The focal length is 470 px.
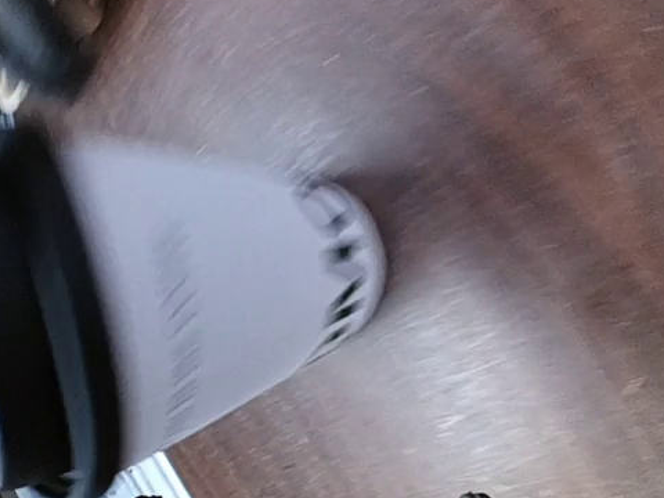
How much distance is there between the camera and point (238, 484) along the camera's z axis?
223 millimetres

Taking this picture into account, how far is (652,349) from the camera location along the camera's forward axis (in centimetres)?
11.4

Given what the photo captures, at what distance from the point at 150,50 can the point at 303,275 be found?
0.546 feet

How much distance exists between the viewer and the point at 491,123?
133 millimetres

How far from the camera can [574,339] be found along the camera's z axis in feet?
0.417

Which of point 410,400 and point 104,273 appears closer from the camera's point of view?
point 104,273

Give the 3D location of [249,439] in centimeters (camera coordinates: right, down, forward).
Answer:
(-3.9, 9.2, 21.2)

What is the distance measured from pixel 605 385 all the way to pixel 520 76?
0.096 m

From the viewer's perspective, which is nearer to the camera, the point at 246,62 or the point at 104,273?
the point at 104,273

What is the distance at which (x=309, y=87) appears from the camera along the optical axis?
0.166 metres

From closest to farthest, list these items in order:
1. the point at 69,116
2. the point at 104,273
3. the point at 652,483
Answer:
the point at 104,273 < the point at 652,483 < the point at 69,116

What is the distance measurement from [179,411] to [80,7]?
0.247 m

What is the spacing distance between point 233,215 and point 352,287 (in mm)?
52

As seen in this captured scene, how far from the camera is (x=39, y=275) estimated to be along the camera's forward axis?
0.061 metres

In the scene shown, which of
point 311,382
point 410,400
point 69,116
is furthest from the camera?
point 69,116

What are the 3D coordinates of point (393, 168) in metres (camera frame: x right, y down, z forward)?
(0.020, -0.027, 0.153)

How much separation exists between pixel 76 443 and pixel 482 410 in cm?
12.6

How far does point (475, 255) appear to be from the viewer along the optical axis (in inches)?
5.58

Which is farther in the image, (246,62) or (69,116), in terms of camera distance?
(69,116)

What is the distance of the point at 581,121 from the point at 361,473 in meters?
0.154

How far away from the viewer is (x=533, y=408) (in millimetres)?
137

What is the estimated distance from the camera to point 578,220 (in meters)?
0.123

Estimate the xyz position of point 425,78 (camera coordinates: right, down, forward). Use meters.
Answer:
(0.030, -0.055, 0.142)
